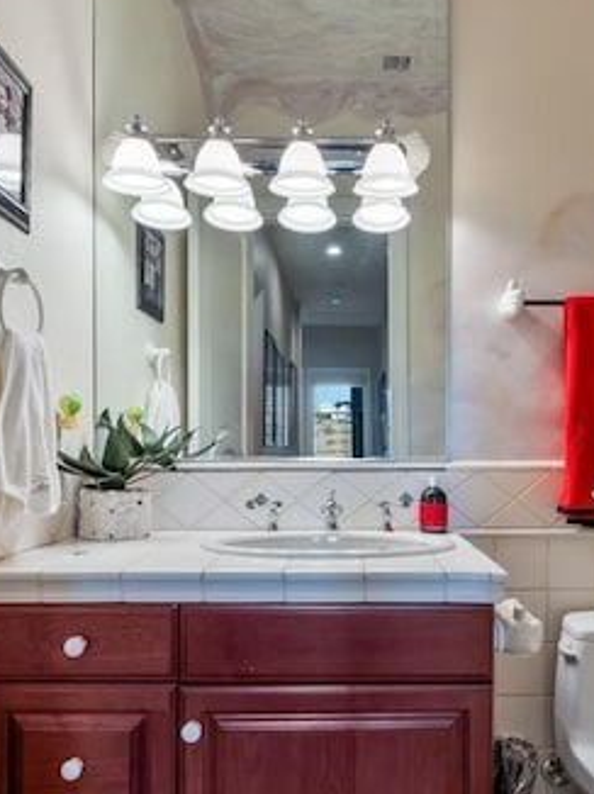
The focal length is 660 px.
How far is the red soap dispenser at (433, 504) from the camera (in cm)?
177.6
